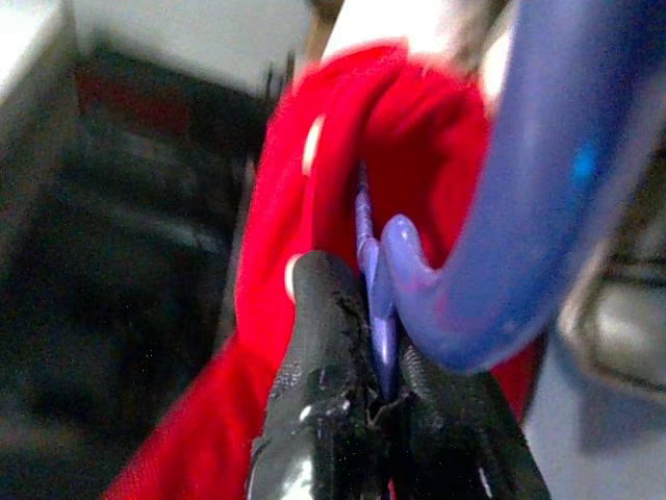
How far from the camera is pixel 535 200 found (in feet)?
0.21

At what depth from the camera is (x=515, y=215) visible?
67 mm

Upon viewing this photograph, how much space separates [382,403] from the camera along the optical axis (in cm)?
6.3

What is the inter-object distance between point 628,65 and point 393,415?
0.06 metres

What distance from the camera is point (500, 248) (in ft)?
0.22

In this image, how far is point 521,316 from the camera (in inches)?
2.62

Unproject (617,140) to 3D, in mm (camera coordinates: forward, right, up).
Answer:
(64, 43, 16)

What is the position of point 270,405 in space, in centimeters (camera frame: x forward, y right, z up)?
(6.2, -1.0, -2.3)

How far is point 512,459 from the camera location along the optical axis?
0.06 meters

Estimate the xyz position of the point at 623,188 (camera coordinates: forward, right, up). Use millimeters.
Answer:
(69, 47, 10)

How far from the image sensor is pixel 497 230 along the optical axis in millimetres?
68

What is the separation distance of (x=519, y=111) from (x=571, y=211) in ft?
0.06

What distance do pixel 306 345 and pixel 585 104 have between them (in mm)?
55

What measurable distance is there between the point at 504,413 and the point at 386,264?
0.03 meters

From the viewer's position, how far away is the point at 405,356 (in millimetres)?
67

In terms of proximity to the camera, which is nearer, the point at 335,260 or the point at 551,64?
the point at 551,64

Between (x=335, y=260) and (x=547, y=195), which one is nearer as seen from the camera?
(x=547, y=195)

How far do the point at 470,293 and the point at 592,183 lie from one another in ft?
0.08

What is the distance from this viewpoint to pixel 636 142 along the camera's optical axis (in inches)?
2.60

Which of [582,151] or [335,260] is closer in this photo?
[582,151]
